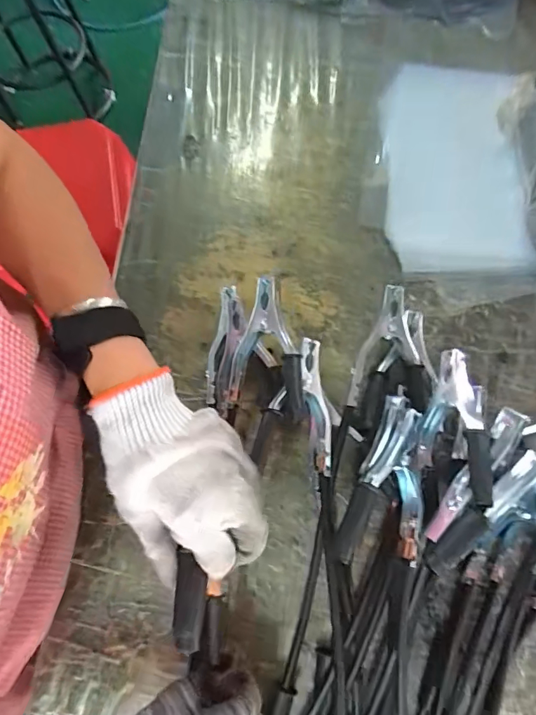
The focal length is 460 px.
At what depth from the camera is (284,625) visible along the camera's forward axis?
43.5cm

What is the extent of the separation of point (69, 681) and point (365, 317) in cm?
46.3

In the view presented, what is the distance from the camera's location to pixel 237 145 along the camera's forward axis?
22.51 inches

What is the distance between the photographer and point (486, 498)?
0.365 metres

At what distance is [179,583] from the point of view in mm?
303

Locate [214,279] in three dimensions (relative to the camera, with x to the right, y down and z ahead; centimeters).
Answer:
(-6.1, -9.0, 52.6)

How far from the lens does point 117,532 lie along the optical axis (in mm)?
458

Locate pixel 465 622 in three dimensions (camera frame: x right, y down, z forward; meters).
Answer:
(0.185, 0.248, 0.427)

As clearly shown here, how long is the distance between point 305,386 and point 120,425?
7.77 inches

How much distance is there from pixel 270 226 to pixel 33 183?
0.941 feet

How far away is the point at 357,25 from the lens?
0.596 metres

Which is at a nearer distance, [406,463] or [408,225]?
[406,463]

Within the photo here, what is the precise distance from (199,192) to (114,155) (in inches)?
14.41

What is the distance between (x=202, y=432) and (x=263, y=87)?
48.9cm

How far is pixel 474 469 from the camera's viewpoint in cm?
38.3

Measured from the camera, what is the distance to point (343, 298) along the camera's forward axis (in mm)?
519

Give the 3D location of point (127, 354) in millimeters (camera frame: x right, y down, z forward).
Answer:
(-96, -2, 313)

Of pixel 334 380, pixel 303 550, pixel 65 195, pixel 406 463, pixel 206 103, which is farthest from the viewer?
pixel 206 103

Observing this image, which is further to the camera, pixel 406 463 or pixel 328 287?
pixel 328 287

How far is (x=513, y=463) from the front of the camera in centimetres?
40.0

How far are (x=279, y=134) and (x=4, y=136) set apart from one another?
14.09 inches

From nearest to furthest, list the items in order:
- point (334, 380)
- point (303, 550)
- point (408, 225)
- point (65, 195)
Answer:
point (65, 195) < point (303, 550) < point (334, 380) < point (408, 225)

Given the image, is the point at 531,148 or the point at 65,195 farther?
the point at 531,148
